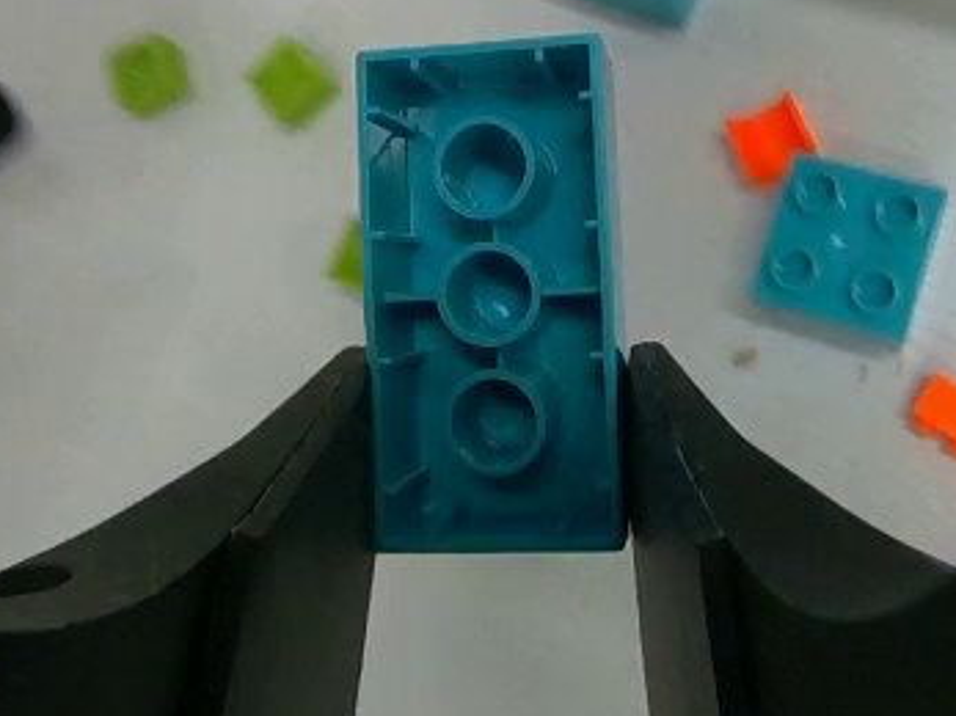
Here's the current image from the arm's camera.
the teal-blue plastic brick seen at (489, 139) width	3.2cm.
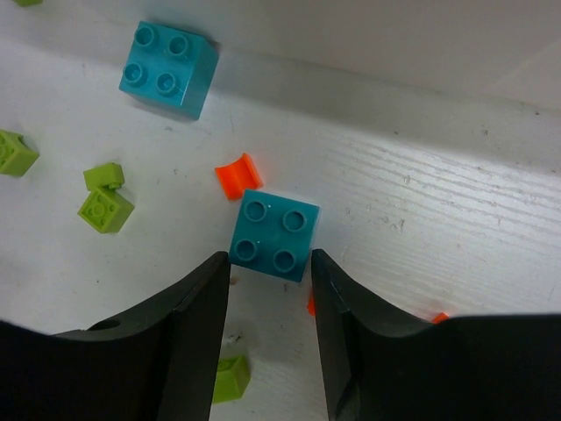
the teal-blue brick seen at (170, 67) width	3.6cm.
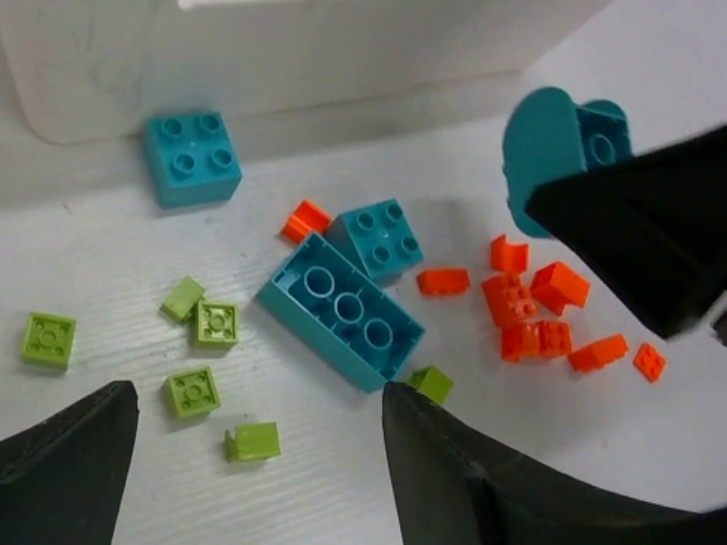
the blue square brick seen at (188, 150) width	3.5cm.
